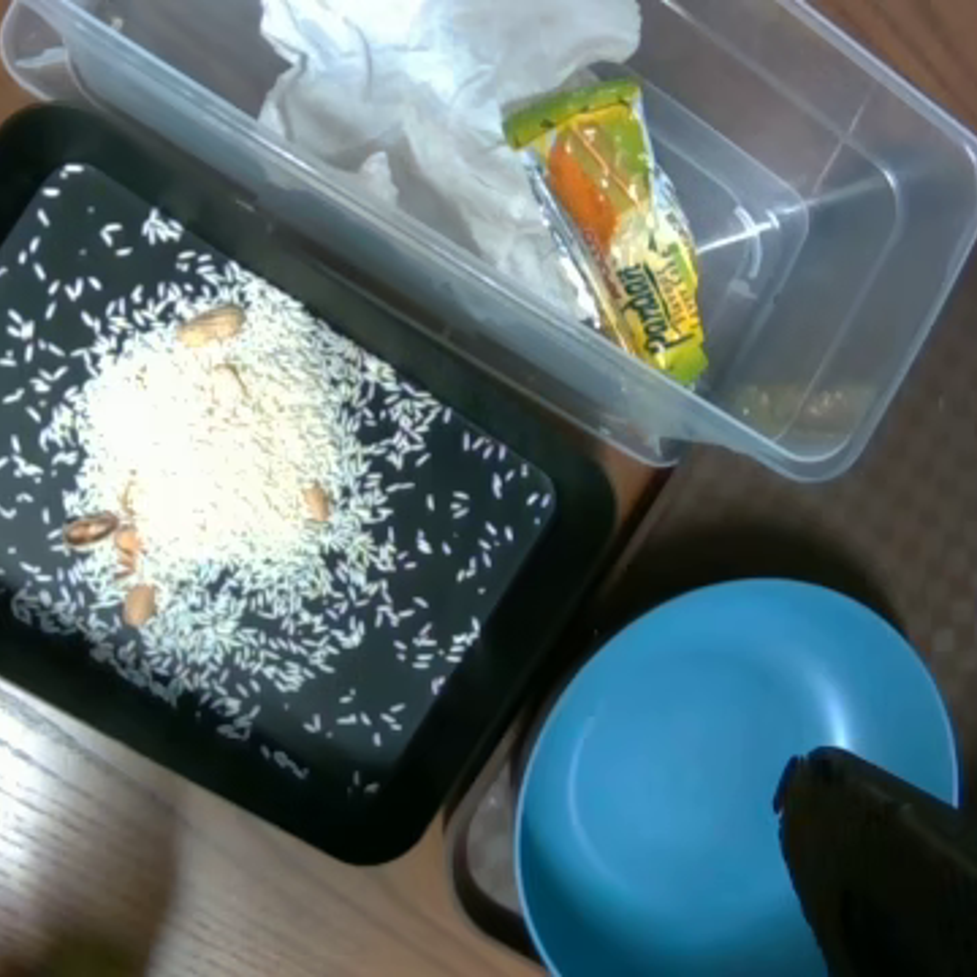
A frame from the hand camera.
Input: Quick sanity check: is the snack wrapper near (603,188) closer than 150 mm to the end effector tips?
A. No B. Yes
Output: A
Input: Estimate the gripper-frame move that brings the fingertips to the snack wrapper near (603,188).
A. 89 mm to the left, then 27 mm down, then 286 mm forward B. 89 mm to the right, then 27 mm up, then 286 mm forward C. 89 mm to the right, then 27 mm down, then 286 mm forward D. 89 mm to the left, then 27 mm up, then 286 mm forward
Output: B
